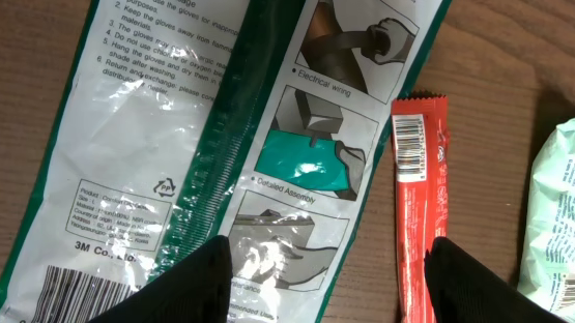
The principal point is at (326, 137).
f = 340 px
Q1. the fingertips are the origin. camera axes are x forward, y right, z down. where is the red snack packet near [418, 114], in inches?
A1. (2.5, 1.7, -1.7)

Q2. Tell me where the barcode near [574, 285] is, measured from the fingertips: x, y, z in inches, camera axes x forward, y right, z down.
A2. (3.6, 5.4, 2.0)

